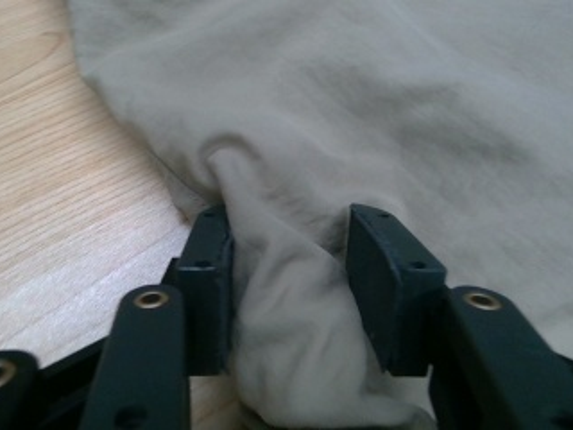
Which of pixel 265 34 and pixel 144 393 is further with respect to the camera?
pixel 265 34

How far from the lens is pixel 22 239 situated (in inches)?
4.27

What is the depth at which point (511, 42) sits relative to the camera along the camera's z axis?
163 mm

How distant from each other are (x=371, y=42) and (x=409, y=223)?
74 millimetres

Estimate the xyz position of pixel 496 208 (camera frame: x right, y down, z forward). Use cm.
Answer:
(5.9, -0.2, 11.4)

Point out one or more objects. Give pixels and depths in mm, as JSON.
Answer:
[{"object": "fabric", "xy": [278, 296], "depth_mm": 91}, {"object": "cloth", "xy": [412, 108], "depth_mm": 129}]

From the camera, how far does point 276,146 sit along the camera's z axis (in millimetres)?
108

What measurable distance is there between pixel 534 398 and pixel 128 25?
152 millimetres

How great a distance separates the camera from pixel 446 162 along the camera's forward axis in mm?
121

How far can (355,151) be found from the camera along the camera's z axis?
12.0 cm

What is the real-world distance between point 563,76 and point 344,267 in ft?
0.415

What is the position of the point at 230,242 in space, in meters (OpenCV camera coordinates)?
(-0.013, 0.006, 0.090)

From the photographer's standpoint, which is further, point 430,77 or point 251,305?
point 430,77

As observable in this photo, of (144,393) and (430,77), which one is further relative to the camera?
(430,77)

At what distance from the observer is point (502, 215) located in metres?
0.112

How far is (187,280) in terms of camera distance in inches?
2.84

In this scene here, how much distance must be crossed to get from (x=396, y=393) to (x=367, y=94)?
0.090 m

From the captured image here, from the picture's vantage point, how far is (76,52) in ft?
0.425
